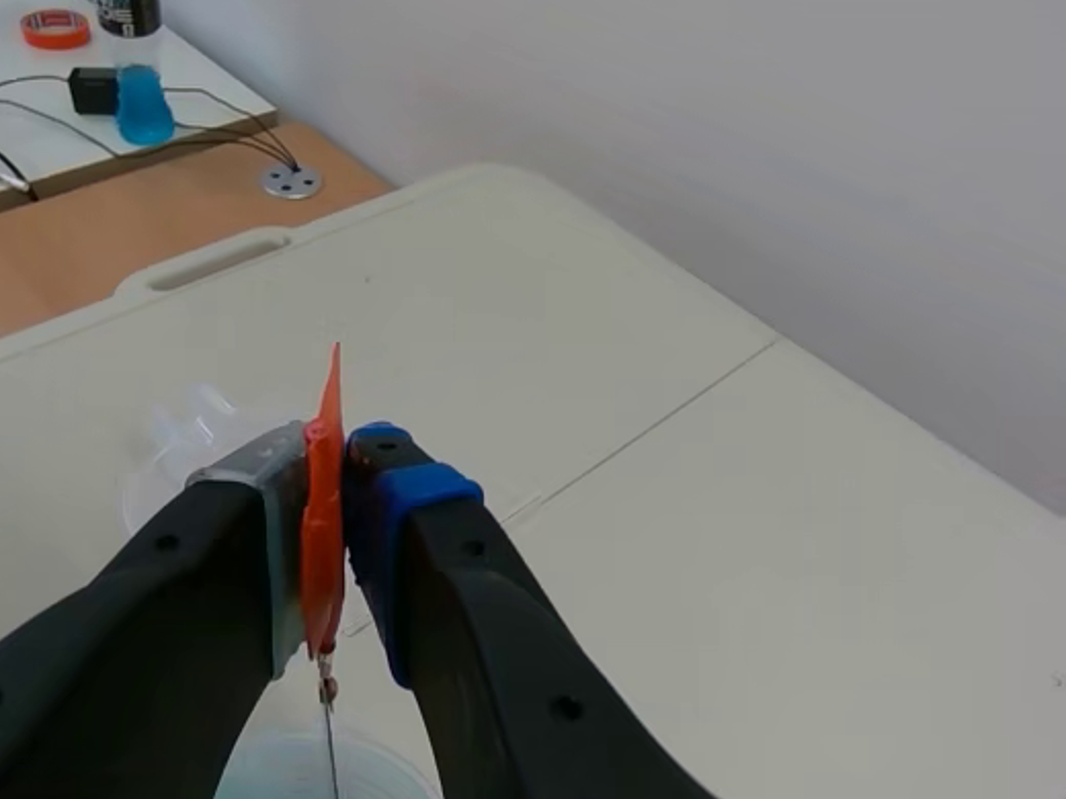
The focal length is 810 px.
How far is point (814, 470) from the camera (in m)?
0.471
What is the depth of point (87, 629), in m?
0.073
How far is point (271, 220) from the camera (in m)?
0.940
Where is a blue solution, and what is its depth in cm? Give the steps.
Position in the image: (144, 107)
Edge pixels: (145, 66), (145, 144)
Size in the image = 144 − 66 = 78 px
True size ≈ 9.0 cm
Depth = focal length × true size ÷ size in the image = 810 × 9.0 ÷ 78 = 93.5 cm
